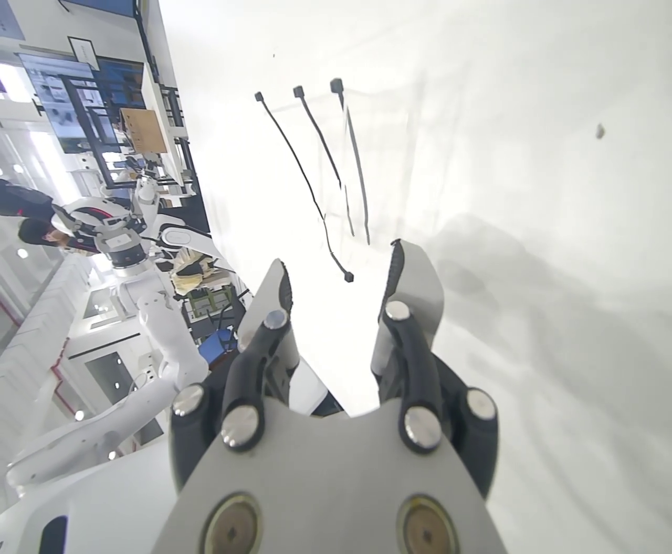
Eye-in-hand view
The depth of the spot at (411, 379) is 0.07 meters.
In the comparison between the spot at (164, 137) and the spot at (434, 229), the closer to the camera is the spot at (434, 229).
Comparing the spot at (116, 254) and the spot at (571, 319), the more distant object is the spot at (116, 254).
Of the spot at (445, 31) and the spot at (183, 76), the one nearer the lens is the spot at (445, 31).
